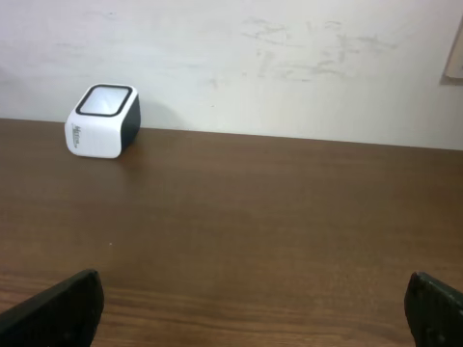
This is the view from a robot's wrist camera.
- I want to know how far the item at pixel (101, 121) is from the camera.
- 0.489 metres.
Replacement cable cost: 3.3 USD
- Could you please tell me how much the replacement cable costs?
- 3.3 USD
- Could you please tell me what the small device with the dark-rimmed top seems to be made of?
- It seems to be made of plastic.
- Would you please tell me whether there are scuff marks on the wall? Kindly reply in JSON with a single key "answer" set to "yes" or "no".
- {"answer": "yes"}
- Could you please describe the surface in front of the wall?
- It is a flat, dark brown surface that looks like a wooden tabletop.
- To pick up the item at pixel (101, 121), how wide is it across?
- 0.125 metres.
